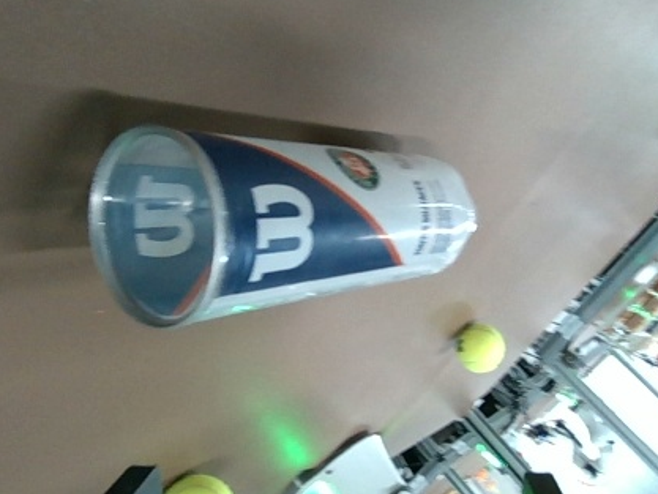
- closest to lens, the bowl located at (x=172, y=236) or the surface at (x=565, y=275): not in frame
- d(the surface at (x=322, y=139), the surface at (x=265, y=101)): 0.05m
